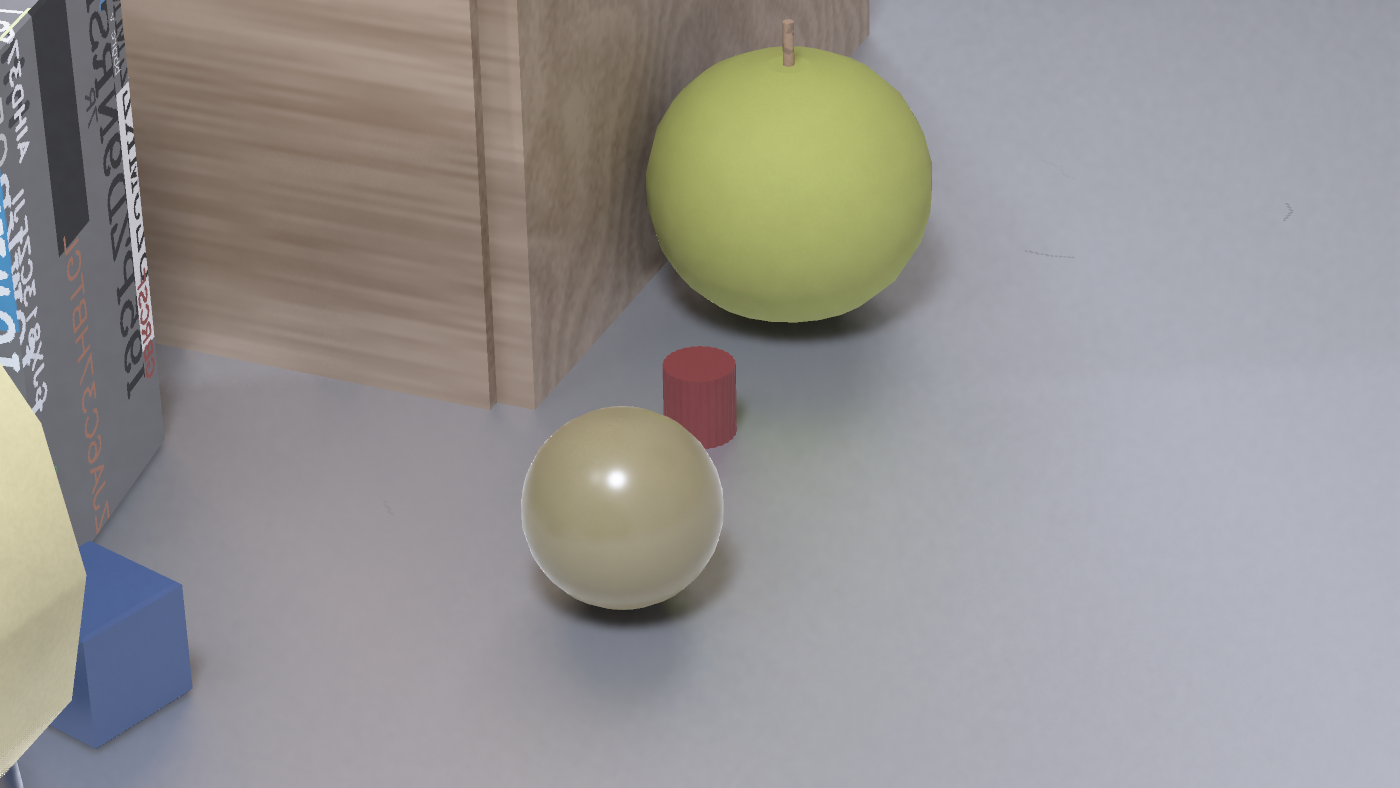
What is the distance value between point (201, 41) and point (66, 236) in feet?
0.248

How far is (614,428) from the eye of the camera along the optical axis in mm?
737

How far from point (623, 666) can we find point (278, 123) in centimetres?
15.1

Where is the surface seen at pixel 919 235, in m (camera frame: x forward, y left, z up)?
(0.842, -0.048, 0.035)

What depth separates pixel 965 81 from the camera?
96.1cm

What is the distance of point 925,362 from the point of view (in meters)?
0.837

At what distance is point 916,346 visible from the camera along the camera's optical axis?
84.4 centimetres

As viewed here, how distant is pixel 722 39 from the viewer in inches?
34.94

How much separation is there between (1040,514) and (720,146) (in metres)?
0.109

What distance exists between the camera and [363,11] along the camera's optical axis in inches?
30.94

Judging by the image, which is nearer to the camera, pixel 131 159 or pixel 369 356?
pixel 131 159

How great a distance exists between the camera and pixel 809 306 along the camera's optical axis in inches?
32.81

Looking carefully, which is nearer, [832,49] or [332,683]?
[332,683]

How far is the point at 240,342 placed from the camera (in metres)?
0.841

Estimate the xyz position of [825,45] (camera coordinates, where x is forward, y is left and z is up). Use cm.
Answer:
(95.6, -3.1, 8.7)

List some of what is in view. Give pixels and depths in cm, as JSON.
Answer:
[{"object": "ball", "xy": [622, 508], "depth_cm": 72.9}]

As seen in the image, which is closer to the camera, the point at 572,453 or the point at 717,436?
the point at 572,453

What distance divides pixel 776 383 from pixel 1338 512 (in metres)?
0.127
